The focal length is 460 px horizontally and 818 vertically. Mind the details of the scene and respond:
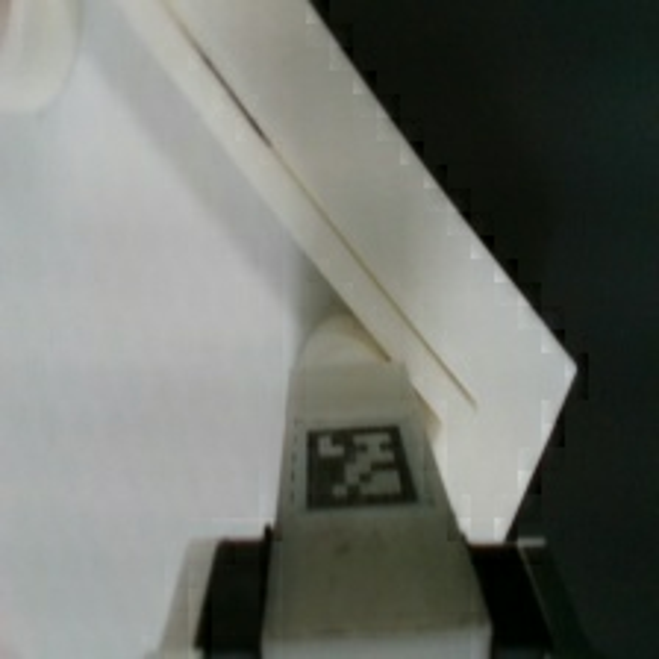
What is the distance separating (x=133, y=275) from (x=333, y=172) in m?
0.068

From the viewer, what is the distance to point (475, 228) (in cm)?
14.8

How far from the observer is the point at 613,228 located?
0.151 metres

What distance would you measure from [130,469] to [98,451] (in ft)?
0.034

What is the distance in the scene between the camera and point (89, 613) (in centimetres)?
15.6

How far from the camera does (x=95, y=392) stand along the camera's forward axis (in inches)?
5.78

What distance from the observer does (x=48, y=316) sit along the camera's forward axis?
5.64 inches

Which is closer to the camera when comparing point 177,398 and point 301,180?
point 301,180

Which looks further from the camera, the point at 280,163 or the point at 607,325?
the point at 607,325

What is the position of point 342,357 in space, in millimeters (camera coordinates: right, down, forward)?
(2, 5, 134)

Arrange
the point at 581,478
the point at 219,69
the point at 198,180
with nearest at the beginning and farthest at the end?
1. the point at 219,69
2. the point at 198,180
3. the point at 581,478

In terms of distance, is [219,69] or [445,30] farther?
[445,30]

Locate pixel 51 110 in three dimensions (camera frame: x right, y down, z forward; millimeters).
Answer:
(-82, -35, 135)

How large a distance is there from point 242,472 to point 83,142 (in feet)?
0.241

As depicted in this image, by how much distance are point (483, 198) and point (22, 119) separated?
0.139m

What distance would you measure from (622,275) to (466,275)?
6.7cm

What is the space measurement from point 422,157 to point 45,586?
5.75 inches

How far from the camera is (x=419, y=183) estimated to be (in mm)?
119

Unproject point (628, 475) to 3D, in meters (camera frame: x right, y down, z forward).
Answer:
(0.102, 0.030, 0.162)

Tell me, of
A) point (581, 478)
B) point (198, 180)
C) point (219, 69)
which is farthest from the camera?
point (581, 478)

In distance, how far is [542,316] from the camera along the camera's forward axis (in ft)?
0.503

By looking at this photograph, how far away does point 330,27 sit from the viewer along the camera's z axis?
0.454 feet

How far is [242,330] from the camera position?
147mm
